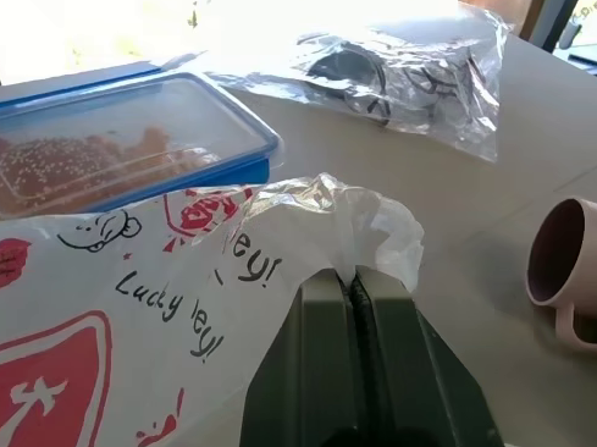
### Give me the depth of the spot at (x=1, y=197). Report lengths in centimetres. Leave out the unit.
26.0

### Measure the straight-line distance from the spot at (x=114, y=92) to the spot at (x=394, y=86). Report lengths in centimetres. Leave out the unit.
28.3

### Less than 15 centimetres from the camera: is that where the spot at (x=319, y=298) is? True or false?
true

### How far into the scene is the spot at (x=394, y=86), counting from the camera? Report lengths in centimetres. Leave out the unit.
50.8

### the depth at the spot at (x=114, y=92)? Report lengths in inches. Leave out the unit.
14.2

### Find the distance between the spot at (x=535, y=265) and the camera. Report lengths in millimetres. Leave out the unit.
338

